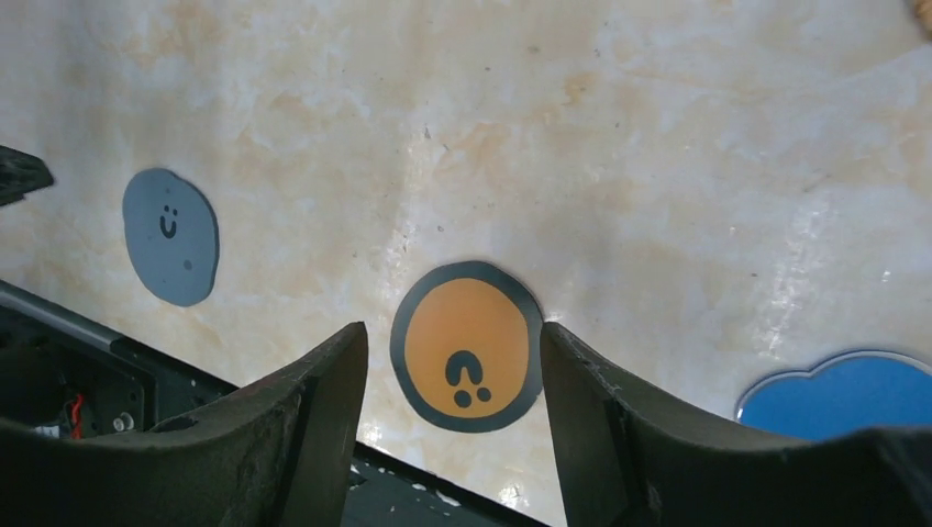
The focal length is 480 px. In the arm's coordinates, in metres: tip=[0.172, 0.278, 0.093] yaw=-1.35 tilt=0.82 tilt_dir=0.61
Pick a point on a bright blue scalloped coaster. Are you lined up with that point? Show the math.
Bright blue scalloped coaster: pixel (865, 390)
Spot straight below the gripper: (520, 291)
Error right in the image ≈ 0.137 m
Error up in the image ≈ -0.030 m
Image right, in the arm's axes = (cos(yaw), sin(yaw)) = (cos(-1.35), sin(-1.35)) = (0.219, -0.976)
Image up, in the arm's axes = (-sin(yaw), cos(yaw)) = (0.976, 0.219)
Move = error right × image right + error up × image up = 0.137 × (0.219, -0.976) + (-0.030) × (0.976, 0.219) = (0.001, -0.140) m
New position = tip + move = (0.172, 0.278) + (0.001, -0.140) = (0.173, 0.138) m
Distance to move = √(0.001² + (-0.140)²) = 0.140 m
Lined up (within 0.02 m)? 0.140 ≥ 0.02, so no
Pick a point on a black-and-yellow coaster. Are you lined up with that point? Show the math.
Black-and-yellow coaster: pixel (467, 324)
Spot straight below the gripper: (520, 291)
Error right in the image ≈ -0.027 m
Error up in the image ≈ -0.019 m
Image right, in the arm's axes = (cos(yaw), sin(yaw)) = (cos(-1.35), sin(-1.35)) = (0.219, -0.976)
Image up, in the arm's axes = (-sin(yaw), cos(yaw)) = (0.976, 0.219)
Move = error right × image right + error up × image up = -0.027 × (0.219, -0.976) + (-0.019) × (0.976, 0.219) = (-0.024, 0.022) m
New position = tip + move = (0.172, 0.278) + (-0.024, 0.022) = (0.148, 0.300) m
Distance to move = √((-0.024)² + 0.022²) = 0.033 m
Lined up (within 0.02 m)? 0.033 ≥ 0.02, so no
